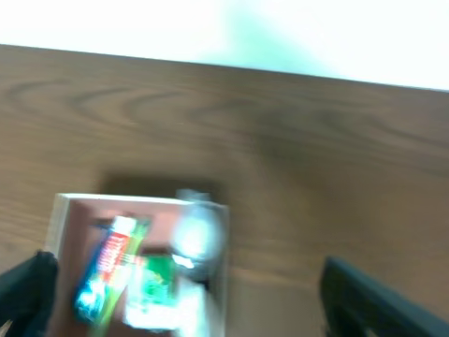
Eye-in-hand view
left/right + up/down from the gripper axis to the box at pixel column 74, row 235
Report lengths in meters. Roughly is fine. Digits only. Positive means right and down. (-0.16, 0.19)
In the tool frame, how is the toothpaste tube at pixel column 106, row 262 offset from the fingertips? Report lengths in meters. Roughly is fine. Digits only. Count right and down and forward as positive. (-0.11, 0.22, 0.25)
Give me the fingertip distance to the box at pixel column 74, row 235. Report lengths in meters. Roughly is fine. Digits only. 0.37
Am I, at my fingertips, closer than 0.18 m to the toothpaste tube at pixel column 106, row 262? No
